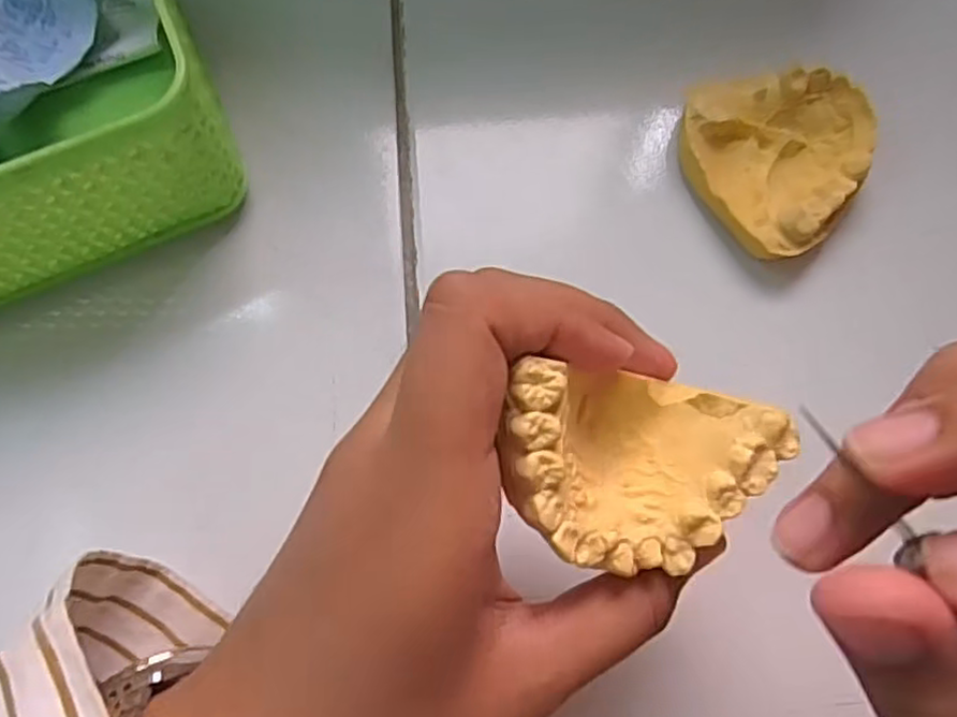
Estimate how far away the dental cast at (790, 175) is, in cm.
24.7
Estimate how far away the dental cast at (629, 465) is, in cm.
15.6
